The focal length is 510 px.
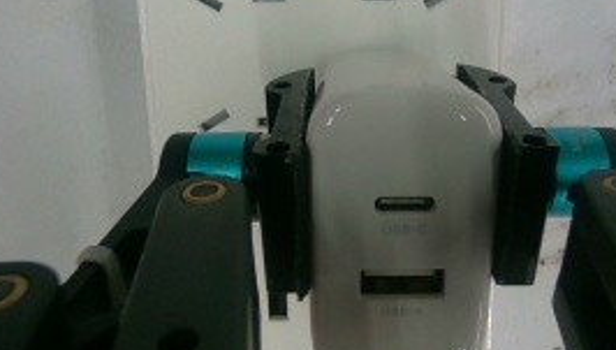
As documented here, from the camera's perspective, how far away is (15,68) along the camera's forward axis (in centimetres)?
15.3

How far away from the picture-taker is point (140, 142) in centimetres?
15.7

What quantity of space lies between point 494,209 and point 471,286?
0.015 meters

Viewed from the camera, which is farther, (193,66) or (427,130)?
(193,66)

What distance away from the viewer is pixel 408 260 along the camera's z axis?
87 mm

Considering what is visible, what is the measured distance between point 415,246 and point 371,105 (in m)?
0.026

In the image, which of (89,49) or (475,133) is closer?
(475,133)

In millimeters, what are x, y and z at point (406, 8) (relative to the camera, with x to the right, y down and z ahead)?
(23, -39, 113)

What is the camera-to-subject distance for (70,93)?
0.507 feet

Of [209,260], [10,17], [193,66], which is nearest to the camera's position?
[209,260]

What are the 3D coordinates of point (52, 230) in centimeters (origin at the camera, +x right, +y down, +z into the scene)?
(-8.1, 1.7, 16.8)

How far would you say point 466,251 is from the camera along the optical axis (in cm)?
8.6

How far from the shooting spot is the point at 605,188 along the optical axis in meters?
0.071

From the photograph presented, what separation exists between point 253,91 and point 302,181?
4.5 centimetres

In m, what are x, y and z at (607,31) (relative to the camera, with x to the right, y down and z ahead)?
(0.088, -0.042, 0.139)

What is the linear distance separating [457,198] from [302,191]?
0.026 m

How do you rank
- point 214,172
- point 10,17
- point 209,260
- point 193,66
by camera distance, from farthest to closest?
point 10,17 → point 193,66 → point 214,172 → point 209,260

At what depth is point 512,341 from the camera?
169 mm

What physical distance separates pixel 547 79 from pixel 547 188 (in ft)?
0.259

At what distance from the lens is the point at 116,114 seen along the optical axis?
15.5 centimetres

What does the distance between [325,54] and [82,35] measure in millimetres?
78

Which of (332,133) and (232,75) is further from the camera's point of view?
(232,75)

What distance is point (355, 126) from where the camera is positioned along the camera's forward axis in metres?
0.079
